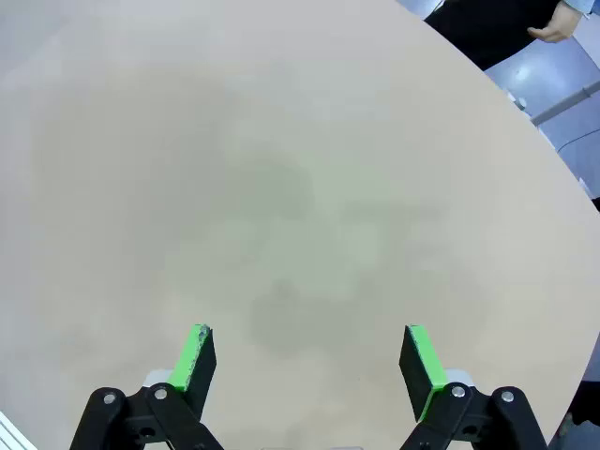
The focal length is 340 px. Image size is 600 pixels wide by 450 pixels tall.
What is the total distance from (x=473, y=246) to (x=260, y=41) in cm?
26.4

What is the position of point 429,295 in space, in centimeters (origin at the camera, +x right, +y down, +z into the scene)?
(10.4, 5.2, 26.1)

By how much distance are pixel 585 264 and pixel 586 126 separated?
6.384ft

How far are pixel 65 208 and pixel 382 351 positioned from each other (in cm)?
27.6

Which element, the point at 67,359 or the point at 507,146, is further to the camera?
the point at 507,146

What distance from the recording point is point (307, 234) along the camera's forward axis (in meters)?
0.251

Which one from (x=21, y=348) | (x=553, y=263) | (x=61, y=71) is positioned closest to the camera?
(x=21, y=348)

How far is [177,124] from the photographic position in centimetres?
24.6

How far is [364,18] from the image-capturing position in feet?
0.961

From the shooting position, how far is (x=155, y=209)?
0.234 meters

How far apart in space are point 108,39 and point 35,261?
0.688ft

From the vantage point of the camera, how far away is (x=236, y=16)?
0.269 m

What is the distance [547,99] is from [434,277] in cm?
194.5

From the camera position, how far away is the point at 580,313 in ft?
0.965

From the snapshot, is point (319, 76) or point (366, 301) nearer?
point (366, 301)

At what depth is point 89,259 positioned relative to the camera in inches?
8.66

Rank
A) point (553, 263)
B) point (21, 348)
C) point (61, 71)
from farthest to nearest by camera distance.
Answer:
point (553, 263) > point (61, 71) > point (21, 348)

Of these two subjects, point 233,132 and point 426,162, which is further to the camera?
point 426,162

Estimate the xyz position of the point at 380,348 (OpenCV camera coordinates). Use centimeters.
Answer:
(6.0, 9.0, 24.8)

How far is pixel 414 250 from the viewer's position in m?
0.264

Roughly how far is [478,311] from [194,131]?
0.933ft

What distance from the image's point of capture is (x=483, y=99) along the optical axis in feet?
1.000

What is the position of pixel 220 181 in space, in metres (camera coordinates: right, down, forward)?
(-0.061, -0.038, 0.246)
